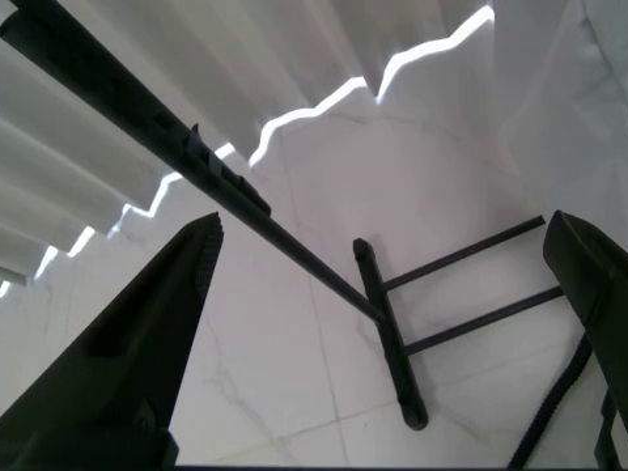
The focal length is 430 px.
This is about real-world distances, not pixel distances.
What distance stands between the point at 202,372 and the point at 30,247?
0.83 meters

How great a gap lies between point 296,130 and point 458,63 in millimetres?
476

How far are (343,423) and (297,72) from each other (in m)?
0.87

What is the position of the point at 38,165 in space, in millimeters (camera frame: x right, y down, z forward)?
(-740, -189, 1195)

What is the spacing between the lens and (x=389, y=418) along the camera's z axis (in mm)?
782

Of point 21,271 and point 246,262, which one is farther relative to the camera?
point 21,271

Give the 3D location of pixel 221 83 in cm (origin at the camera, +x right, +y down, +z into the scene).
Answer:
(-23.6, -39.6, 111.7)

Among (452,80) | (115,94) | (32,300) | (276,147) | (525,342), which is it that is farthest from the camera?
(32,300)

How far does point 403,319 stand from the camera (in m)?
0.85

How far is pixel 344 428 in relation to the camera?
2.669 ft

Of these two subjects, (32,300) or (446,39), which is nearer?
(446,39)

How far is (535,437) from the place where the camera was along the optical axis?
0.65m

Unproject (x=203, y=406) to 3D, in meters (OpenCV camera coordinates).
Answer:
(-0.251, 0.393, 0.989)

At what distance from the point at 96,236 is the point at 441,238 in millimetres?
1135

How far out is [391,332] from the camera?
2.696 feet

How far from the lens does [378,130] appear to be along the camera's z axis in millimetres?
1090

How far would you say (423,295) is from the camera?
85.0cm

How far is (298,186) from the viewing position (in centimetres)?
113.8

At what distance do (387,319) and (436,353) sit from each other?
113 millimetres

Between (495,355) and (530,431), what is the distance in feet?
0.44

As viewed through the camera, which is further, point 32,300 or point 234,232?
point 32,300

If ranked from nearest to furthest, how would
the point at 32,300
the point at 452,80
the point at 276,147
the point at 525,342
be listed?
the point at 525,342, the point at 452,80, the point at 276,147, the point at 32,300

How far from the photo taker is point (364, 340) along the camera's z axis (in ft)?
2.85
